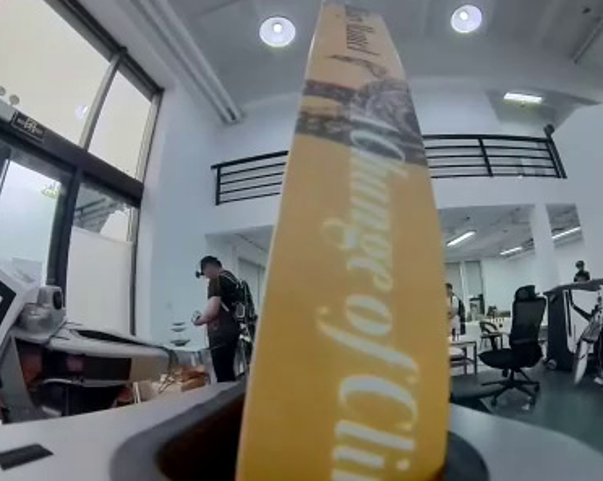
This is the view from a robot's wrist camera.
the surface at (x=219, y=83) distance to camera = 3.7 metres.
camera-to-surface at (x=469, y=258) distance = 5.8 metres.
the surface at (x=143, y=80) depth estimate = 2.9 metres.
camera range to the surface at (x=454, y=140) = 3.4 metres.
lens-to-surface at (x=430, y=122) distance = 3.6 metres.
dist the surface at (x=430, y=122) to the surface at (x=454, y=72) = 1.2 metres.
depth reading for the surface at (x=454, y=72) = 3.5 metres.
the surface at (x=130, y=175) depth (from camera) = 2.8 metres.
